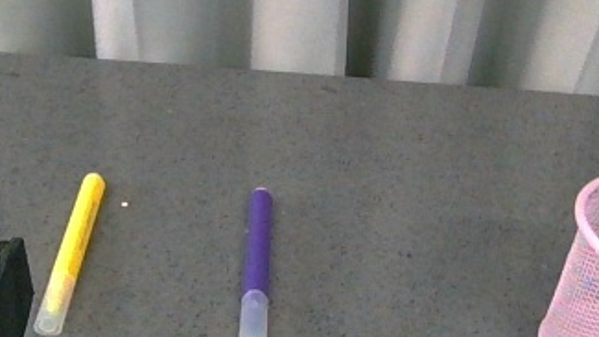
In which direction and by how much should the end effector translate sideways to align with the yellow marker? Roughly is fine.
119 millimetres to the left
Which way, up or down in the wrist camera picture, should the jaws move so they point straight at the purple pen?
down
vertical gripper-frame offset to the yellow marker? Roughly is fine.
229 millimetres down
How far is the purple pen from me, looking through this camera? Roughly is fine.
about 419 millimetres
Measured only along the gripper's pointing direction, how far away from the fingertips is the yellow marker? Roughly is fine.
about 225 millimetres
